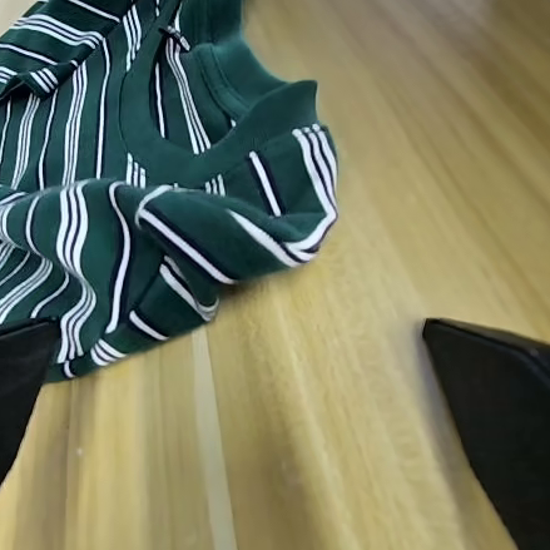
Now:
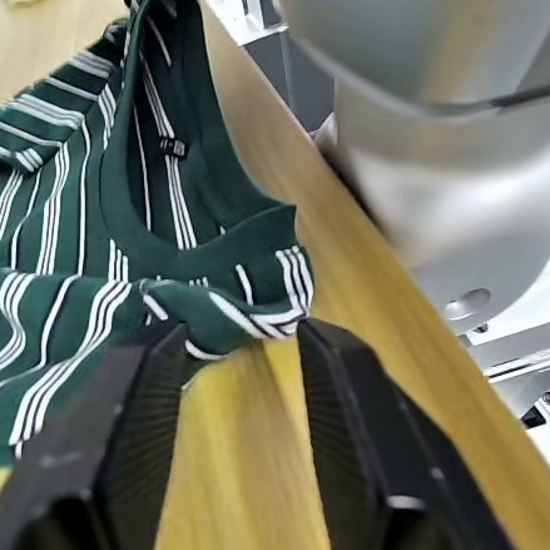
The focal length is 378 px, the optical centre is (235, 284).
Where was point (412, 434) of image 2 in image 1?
on the gripper
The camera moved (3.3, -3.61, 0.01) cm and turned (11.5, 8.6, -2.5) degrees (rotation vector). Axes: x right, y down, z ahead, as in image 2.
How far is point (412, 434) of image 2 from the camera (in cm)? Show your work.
Same point in image 1: it moves with the camera, so can't triangulate
Depth ≈ 5.9 cm
